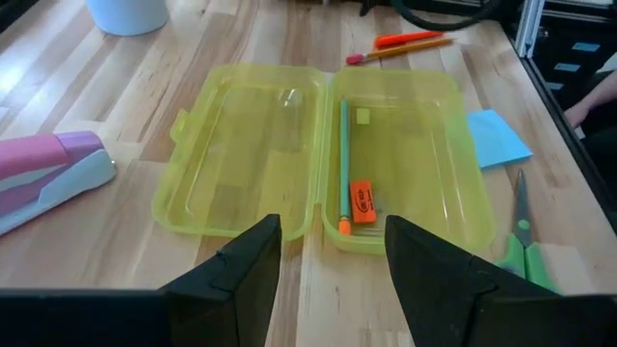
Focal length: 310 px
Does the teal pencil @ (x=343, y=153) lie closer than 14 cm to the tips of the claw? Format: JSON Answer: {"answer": false}
